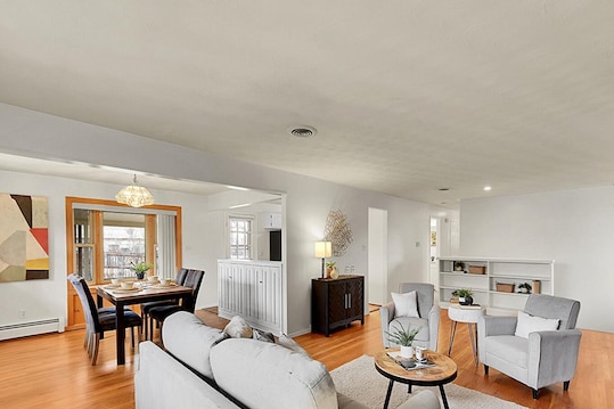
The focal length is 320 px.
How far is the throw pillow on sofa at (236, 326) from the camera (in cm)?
176.0
